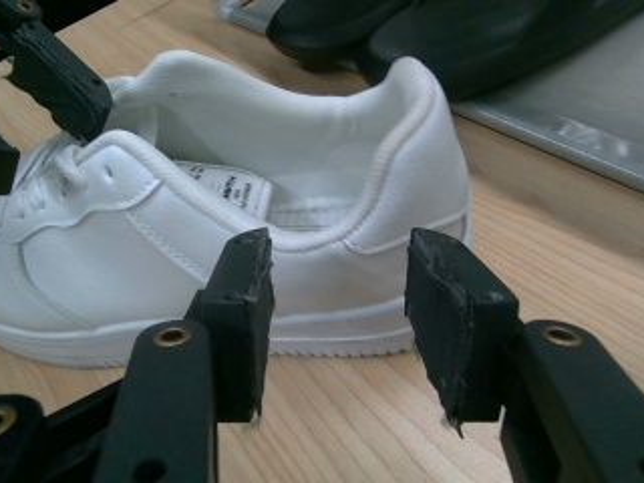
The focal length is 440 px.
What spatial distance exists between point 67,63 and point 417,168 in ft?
0.413

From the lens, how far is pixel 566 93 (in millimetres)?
258

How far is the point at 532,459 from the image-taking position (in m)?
0.066

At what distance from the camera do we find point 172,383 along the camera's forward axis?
0.194ft

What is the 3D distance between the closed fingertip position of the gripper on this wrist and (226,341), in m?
0.046

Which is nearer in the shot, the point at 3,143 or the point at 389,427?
the point at 3,143

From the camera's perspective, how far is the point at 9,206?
176mm

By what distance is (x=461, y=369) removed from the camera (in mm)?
77

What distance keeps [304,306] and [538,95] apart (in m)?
0.195

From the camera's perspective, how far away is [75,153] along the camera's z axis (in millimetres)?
161

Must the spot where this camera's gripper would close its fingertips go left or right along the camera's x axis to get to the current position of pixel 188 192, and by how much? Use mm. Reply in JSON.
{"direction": "left", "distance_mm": 52}

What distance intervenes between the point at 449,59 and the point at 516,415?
0.219m

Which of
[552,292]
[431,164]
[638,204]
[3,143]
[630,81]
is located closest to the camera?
[3,143]

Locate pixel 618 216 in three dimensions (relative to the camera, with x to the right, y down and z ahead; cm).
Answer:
(13.8, -1.2, 20.8)

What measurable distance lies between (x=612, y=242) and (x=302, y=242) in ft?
0.478

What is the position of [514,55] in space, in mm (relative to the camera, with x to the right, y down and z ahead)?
(106, -103, 246)

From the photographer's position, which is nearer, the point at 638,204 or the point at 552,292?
the point at 552,292

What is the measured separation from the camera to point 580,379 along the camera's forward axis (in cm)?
6.2

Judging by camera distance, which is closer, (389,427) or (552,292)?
(389,427)

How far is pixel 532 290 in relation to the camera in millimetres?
193

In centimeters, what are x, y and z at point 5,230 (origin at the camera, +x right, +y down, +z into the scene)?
(-13.4, -0.5, 17.9)

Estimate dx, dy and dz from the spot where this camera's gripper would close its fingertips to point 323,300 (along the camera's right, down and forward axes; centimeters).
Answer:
(-0.4, 1.6, 5.6)

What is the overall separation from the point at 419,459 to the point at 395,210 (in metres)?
0.091

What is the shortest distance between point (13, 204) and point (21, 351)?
7.9 cm

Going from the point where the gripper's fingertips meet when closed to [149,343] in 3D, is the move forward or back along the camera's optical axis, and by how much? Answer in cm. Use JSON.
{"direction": "back", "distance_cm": 4.5}

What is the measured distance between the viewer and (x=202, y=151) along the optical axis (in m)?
0.202

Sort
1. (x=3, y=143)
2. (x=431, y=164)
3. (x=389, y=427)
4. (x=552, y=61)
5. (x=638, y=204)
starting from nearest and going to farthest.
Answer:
1. (x=3, y=143)
2. (x=431, y=164)
3. (x=389, y=427)
4. (x=638, y=204)
5. (x=552, y=61)
